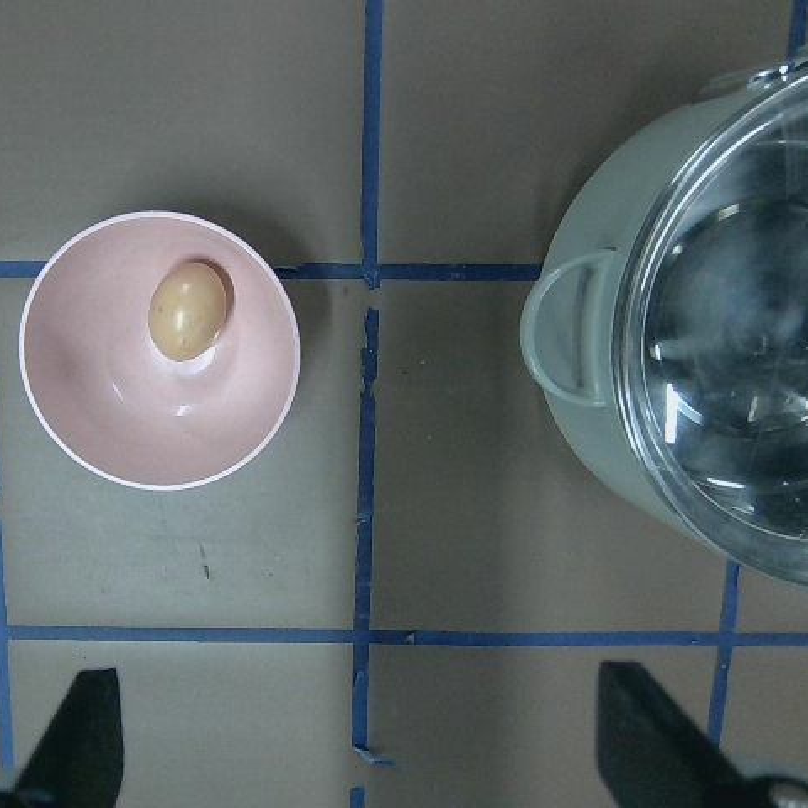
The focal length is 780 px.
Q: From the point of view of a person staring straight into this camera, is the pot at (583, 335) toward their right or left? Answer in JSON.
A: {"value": "left"}
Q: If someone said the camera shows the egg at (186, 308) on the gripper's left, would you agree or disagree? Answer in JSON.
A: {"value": "agree"}
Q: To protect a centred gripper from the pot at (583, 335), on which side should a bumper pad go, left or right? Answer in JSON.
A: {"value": "right"}
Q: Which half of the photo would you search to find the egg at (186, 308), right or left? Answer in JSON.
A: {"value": "left"}
